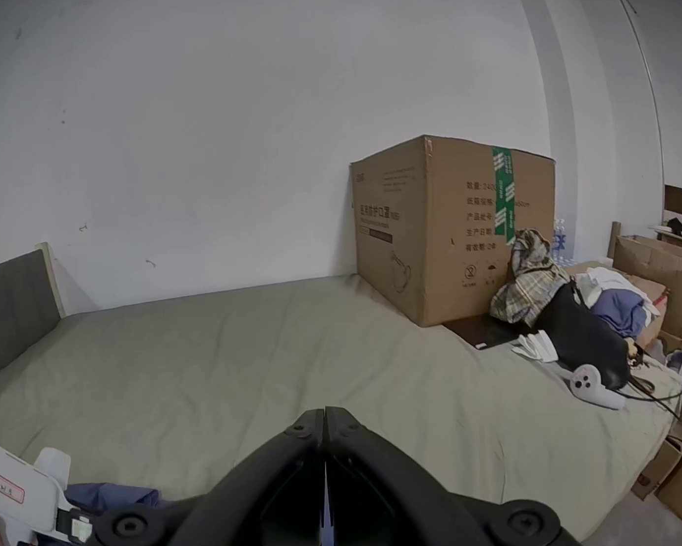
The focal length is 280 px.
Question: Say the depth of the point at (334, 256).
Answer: 1257 millimeters.

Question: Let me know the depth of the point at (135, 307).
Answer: 969 millimeters.

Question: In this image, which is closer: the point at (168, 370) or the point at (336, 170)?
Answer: The point at (168, 370).

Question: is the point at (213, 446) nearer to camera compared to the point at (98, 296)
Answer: Yes.

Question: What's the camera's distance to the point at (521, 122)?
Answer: 1346 millimeters.

